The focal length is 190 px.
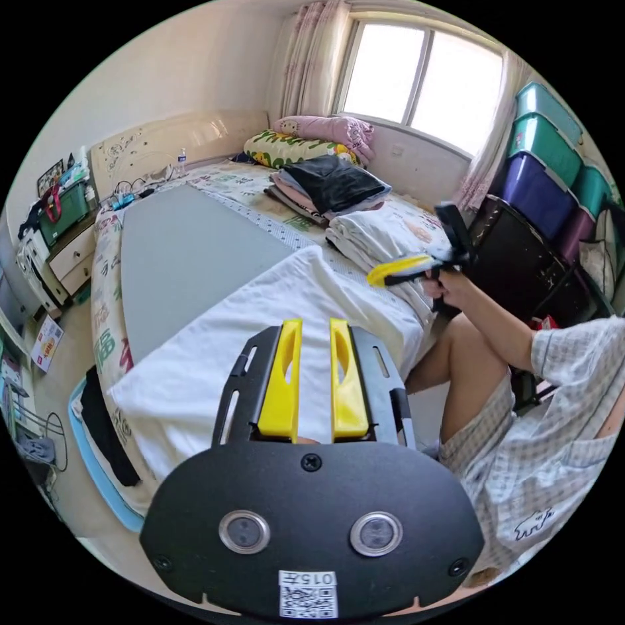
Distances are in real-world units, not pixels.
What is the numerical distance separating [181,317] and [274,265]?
25.4cm

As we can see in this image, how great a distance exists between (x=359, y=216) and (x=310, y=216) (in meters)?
0.202

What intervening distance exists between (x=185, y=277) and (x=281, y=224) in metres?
0.380

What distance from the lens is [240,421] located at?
0.061 m

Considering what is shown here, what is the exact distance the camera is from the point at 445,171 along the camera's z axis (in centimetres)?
102.3

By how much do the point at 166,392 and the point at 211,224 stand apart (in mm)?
578

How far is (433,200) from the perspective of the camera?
4.050ft

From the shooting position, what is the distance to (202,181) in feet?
3.263

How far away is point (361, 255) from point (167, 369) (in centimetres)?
55.9

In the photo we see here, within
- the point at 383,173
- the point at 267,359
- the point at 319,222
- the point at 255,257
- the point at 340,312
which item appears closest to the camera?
the point at 267,359

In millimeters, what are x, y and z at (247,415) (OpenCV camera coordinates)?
(-26, 40, 63)

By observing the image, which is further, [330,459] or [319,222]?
[319,222]

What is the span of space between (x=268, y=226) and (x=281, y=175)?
319mm

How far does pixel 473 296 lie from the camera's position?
10.10 inches

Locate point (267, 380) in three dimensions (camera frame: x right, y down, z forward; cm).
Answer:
(-2.0, 3.0, 7.8)

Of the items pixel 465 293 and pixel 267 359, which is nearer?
pixel 267 359

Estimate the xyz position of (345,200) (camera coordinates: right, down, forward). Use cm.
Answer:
(12.2, -42.0, 62.0)

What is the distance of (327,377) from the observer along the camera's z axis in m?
0.298

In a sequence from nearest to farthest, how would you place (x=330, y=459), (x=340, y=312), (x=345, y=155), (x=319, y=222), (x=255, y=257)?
(x=330, y=459) → (x=340, y=312) → (x=255, y=257) → (x=319, y=222) → (x=345, y=155)

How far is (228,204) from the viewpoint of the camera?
701 millimetres

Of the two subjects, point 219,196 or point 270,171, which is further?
point 270,171

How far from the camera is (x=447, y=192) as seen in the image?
1.115m

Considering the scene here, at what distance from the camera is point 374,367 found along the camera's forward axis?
0.270 feet
